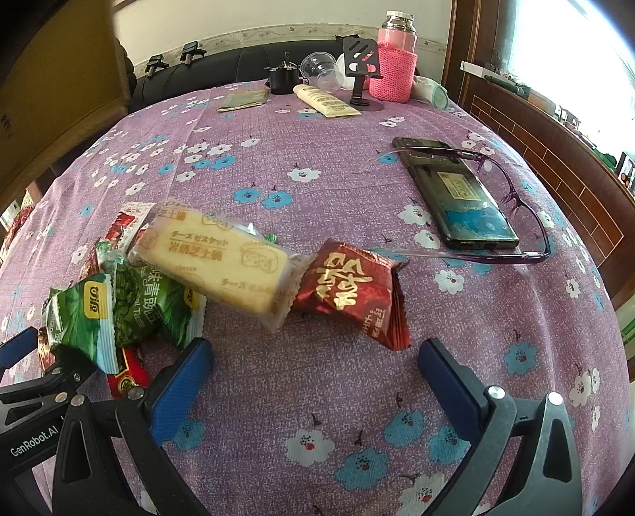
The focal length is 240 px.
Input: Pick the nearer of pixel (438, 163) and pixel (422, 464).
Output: pixel (422, 464)
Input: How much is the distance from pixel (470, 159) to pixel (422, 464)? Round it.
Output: 0.26 metres
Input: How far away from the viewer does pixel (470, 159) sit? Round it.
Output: 0.20 metres
